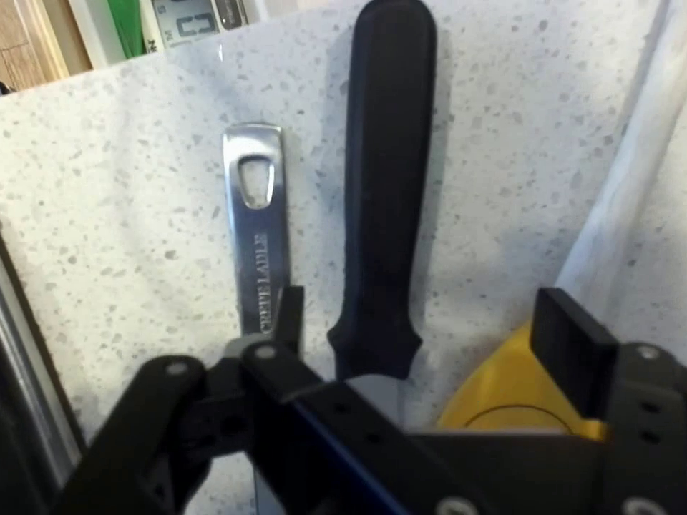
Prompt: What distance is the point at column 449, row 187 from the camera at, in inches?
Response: about 7.9in

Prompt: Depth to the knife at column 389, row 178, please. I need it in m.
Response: about 0.182m

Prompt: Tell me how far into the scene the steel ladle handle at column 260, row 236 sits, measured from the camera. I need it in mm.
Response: about 186mm

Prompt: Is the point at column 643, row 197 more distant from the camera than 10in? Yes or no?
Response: no

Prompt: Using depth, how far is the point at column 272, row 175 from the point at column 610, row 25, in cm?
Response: about 13.9cm

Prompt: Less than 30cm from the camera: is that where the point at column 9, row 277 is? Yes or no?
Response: yes

